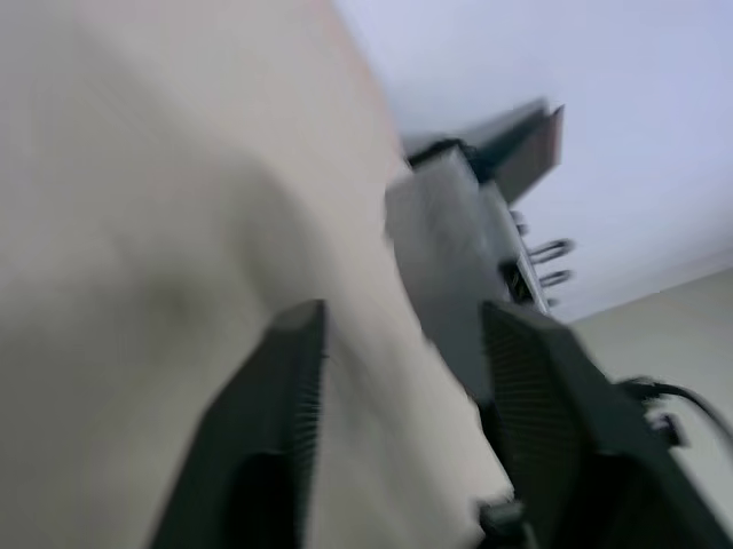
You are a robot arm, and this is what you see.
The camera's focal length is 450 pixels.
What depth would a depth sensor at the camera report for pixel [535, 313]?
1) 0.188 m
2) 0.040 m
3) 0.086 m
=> 3
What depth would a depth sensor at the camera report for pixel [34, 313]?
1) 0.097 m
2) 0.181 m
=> 1
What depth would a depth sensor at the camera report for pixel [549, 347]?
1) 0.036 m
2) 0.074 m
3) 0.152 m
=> 2
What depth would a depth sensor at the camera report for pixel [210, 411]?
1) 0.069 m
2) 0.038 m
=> 1
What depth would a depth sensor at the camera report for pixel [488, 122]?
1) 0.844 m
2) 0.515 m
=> 1
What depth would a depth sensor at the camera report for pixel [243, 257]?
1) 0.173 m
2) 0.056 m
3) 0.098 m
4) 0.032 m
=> 1
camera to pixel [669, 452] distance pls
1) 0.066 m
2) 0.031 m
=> 1
